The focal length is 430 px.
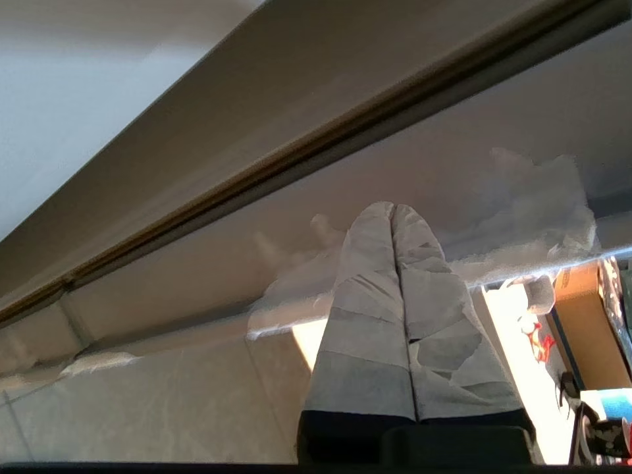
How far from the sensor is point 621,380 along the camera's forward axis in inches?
38.95

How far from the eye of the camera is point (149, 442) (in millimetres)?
1098

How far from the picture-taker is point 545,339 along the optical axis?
0.997 metres

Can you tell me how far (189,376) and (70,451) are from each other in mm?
321

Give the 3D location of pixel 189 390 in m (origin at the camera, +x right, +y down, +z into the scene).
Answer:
(-0.348, 0.424, 1.216)

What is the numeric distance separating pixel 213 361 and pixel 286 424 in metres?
0.329

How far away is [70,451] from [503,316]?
978mm

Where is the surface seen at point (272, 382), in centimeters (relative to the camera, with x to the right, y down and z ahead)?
(-14.3, 47.5, 141.3)

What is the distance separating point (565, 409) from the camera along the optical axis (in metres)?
0.963

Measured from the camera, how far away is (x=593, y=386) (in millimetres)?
1037

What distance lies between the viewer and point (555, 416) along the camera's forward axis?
912mm

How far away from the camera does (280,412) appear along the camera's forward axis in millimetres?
1392

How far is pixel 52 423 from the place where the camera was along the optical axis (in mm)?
978

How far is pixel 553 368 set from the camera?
0.983 metres

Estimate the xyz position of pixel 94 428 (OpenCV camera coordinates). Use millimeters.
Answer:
(-510, 442, 1027)
